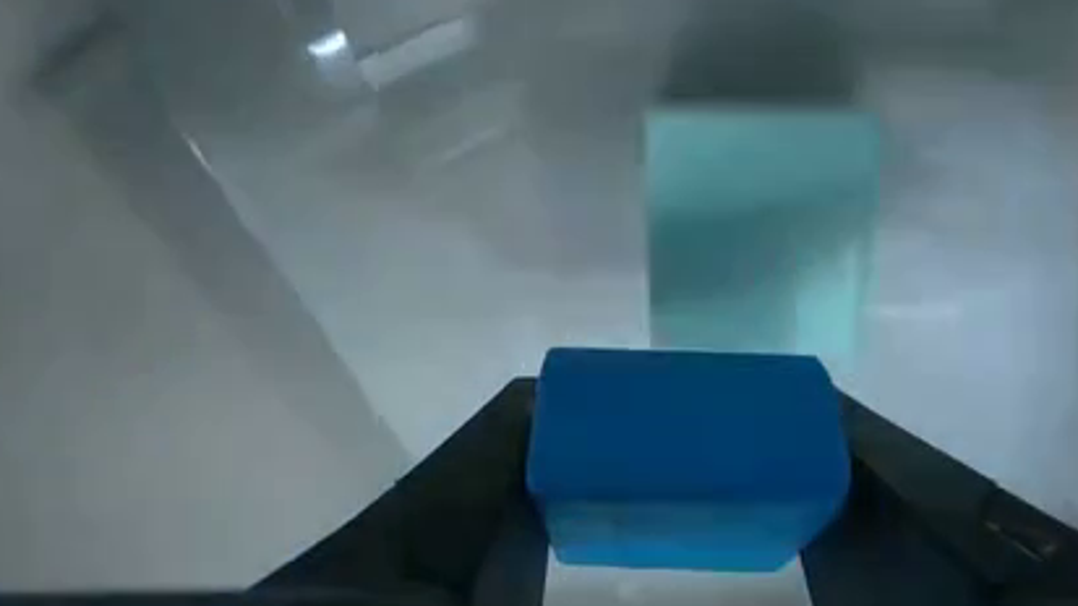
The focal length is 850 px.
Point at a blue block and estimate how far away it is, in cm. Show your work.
Pixel: (685, 458)
Opposite edges: (529, 455), (850, 466)
Apparent size = √((850 - 529)² + (466 - 455)²) = 321 px
Real size ≈ 3.0 cm
Depth = focal length × real size / apparent size = 850 × 3.0 / 321 = 7.9 cm
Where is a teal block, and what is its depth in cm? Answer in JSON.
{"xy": [763, 231], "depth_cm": 11.0}
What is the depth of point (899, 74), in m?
0.115
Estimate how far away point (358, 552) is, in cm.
6.3
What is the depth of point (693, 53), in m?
0.115
